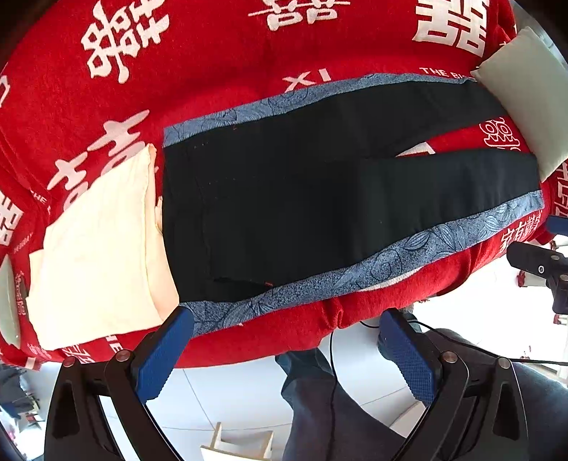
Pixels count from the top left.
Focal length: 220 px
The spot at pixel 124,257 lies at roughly 30.6 cm from the camera.
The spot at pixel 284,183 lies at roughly 30.4 cm from the camera.
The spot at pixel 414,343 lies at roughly 7.1 cm from the camera.
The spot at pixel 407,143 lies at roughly 30.2 cm from the camera.
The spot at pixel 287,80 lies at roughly 39.5 cm from the camera.
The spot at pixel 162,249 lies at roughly 30.6 cm from the camera.
